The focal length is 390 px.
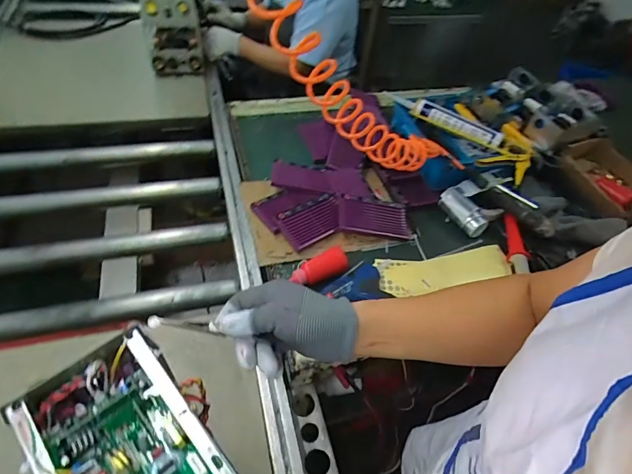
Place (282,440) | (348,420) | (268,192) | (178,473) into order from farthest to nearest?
(348,420) > (268,192) > (282,440) > (178,473)

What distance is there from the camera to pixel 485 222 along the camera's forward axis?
32.66 inches

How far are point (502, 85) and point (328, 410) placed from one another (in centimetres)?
100.4

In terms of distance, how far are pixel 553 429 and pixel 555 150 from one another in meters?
0.921

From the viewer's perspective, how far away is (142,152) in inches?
39.26

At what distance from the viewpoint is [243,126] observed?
1.027 m

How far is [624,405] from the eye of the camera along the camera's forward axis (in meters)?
0.184

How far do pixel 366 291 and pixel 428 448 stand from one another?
0.269 metres

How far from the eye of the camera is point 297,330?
0.351m

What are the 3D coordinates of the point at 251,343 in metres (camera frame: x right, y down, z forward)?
(-0.063, 0.103, 0.378)

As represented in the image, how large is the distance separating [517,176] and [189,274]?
4.123 ft

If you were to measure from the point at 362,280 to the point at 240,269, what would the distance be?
0.240 metres

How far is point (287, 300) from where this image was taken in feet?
1.194

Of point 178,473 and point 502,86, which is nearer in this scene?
point 178,473

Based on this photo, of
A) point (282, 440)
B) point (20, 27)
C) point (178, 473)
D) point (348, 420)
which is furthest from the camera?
point (20, 27)

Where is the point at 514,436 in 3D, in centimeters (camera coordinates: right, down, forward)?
(11.4, 11.5, 22.5)

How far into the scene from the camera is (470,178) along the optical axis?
0.926 m

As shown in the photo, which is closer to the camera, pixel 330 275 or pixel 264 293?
pixel 264 293

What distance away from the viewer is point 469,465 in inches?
10.53

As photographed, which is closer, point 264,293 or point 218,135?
point 264,293

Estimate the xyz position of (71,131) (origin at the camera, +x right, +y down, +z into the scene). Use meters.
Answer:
(-0.660, -0.285, 1.055)

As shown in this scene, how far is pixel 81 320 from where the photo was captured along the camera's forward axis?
68.7 centimetres

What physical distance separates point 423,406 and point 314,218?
570mm
